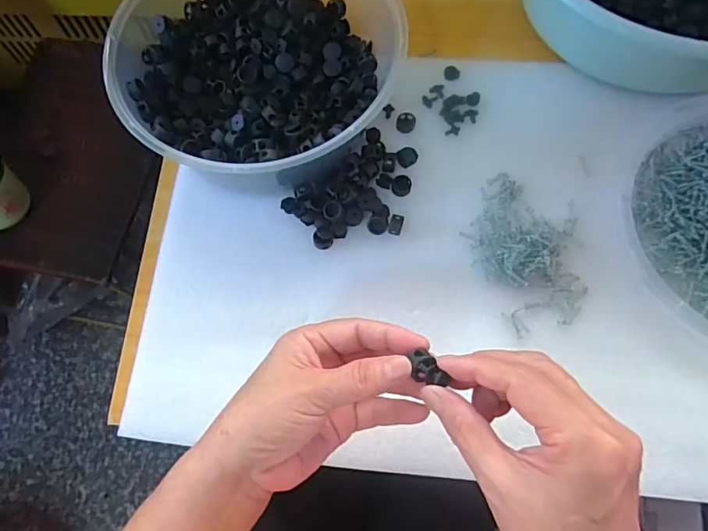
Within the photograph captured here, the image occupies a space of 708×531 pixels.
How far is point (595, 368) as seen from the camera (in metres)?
0.409

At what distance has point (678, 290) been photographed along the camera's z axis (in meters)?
0.416

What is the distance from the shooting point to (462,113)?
1.560ft

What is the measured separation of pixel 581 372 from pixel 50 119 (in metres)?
0.825

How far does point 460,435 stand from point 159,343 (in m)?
0.263

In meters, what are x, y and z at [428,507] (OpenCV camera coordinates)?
(0.060, 0.198, 0.408)

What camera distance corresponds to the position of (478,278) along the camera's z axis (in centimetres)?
42.4

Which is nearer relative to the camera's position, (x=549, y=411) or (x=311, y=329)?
(x=549, y=411)

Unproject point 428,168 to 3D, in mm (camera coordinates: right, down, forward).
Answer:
(68, -90, 455)

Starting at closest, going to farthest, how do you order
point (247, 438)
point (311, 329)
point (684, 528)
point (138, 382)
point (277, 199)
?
point (247, 438)
point (311, 329)
point (138, 382)
point (277, 199)
point (684, 528)

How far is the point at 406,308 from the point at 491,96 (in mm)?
231

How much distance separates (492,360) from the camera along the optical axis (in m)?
0.262

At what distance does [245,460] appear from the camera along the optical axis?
27.0cm

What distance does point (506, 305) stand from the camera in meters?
0.418

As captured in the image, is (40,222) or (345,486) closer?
(345,486)

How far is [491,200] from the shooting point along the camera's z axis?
0.447 m

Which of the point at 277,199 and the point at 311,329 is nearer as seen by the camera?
the point at 311,329

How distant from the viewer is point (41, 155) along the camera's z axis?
0.736 meters

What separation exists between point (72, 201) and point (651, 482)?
0.751m

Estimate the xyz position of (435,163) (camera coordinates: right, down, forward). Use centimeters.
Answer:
(7.4, -9.5, 45.7)

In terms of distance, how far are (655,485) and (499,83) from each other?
1.206 ft

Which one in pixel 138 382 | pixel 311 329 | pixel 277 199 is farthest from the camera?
pixel 277 199

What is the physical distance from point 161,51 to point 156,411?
12.62 inches
